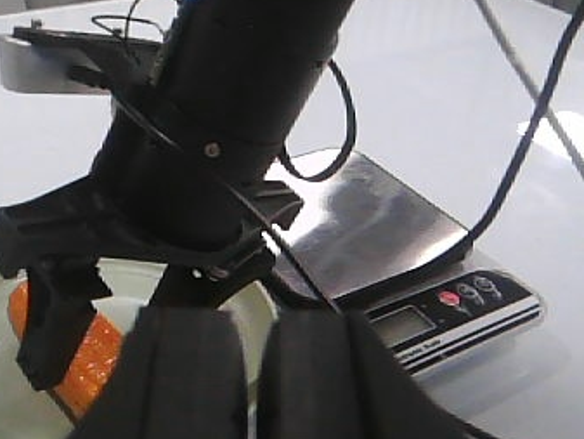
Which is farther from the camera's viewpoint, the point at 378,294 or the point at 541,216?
the point at 541,216

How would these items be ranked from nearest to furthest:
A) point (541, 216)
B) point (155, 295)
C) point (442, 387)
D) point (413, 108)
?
1. point (155, 295)
2. point (442, 387)
3. point (541, 216)
4. point (413, 108)

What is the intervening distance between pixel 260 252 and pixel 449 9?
2.352ft

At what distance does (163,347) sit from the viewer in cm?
10.0

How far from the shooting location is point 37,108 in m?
0.711

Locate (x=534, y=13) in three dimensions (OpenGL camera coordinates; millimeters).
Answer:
(289, 246, -1018)

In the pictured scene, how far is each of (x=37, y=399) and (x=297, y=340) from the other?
13.80 inches

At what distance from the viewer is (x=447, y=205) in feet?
2.089

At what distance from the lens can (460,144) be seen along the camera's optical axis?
721 mm

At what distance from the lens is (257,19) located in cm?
29.4

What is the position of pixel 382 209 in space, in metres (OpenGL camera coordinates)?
(0.058, 0.007, -0.551)

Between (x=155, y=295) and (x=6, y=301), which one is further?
(x=6, y=301)

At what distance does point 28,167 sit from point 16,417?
0.266 meters

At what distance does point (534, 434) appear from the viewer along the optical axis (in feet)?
1.488

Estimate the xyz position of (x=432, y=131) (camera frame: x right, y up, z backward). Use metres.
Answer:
(0.121, 0.077, -0.739)

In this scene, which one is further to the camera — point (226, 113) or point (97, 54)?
point (97, 54)

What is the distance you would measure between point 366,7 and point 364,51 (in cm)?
13.4

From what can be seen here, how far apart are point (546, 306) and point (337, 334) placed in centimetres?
46.5

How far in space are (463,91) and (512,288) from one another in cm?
34.2

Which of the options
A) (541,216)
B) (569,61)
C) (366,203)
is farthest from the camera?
(569,61)

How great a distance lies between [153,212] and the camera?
330 mm

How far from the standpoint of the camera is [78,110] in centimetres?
71.7

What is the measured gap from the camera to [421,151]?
0.704 m
